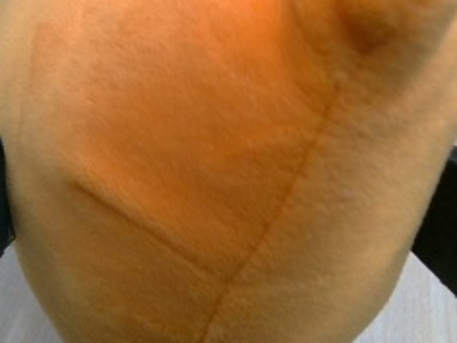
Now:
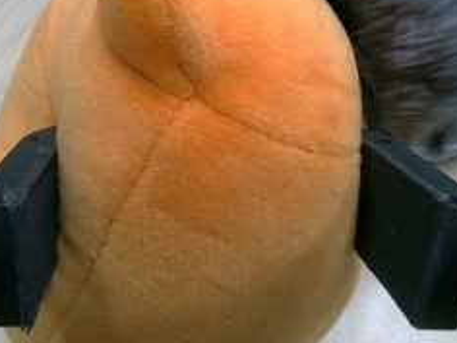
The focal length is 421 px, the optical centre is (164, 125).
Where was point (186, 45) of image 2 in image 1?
moved
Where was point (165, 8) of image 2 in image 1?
moved
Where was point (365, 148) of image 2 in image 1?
on the gripper
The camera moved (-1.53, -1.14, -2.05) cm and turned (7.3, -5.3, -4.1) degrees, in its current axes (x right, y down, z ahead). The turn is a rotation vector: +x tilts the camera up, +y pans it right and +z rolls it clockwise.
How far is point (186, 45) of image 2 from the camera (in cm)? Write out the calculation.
Same point in image 1: it moved, so can't triangulate
Estimated depth ≈ 6.8 cm
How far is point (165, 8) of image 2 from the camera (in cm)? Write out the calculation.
Same point in image 1: it moved, so can't triangulate
Estimated depth ≈ 6.6 cm
